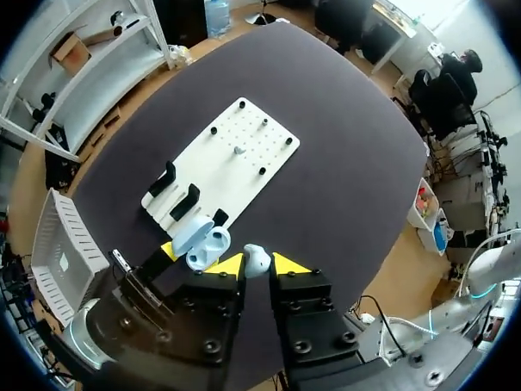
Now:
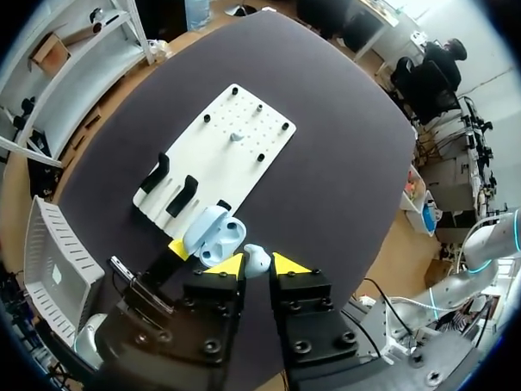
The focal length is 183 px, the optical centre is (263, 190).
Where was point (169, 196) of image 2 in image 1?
[173, 202]
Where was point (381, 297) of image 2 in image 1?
[379, 316]
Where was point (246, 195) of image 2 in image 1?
[246, 206]
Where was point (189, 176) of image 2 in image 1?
[192, 185]
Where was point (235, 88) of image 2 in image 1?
[242, 101]
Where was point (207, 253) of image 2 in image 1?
[194, 257]
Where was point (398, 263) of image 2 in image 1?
[405, 281]
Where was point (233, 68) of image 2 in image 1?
[243, 82]
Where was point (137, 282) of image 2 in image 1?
[132, 275]
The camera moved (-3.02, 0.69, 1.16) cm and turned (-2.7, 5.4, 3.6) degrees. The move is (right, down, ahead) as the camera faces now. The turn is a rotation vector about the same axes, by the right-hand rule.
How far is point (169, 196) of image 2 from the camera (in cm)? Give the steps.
In image 1: (173, 202)
Lens distortion: too large to triangulate
Depth by eye ≈ 27.4 cm
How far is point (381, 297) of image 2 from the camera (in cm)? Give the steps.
In image 1: (379, 316)
Lens distortion: too large to triangulate
Depth by eye ≈ 40.5 cm
